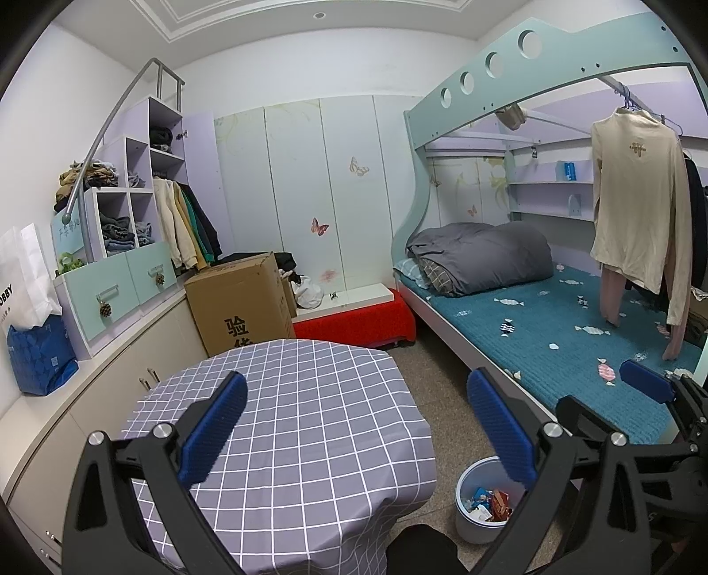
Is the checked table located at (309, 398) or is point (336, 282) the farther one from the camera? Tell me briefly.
Point (336, 282) is further away.

